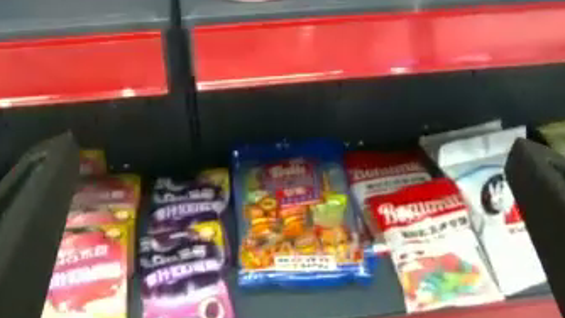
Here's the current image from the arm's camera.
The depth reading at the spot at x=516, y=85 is 847 millimetres.
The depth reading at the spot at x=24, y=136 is 742 millimetres.
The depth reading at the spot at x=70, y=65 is 334 millimetres.
